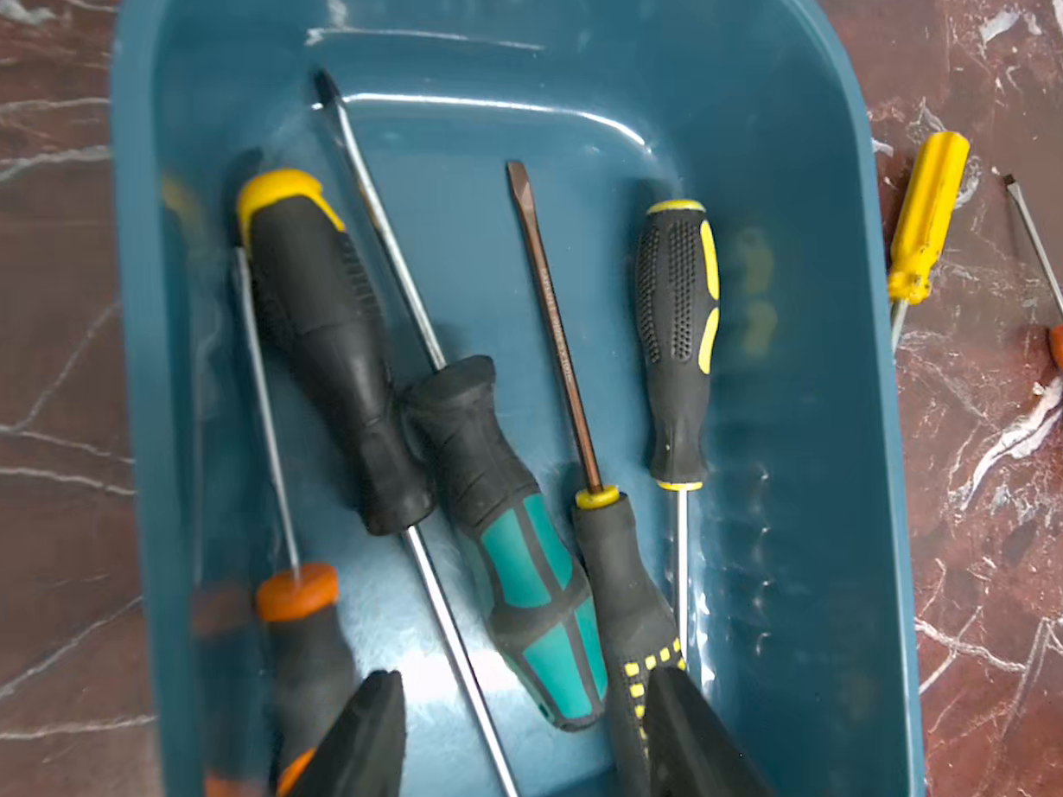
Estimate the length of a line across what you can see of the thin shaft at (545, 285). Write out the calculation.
True size ~ 9.7 cm
Opposite edges: (514, 161), (597, 490)
Apparent size = sqrt((597 - 514)**2 + (490 - 161)**2) = 339 px
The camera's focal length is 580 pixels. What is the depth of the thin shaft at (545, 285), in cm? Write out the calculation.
Depth = focal length * true size / apparent size = 580 * 9.7 / 339 = 16.6 cm
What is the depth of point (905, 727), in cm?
14.7
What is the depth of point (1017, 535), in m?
0.273
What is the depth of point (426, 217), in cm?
16.7
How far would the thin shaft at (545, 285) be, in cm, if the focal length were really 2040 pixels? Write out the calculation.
Depth = focal length * true size / apparent size = 2040 * 9.7 / 339 = 58.4 cm
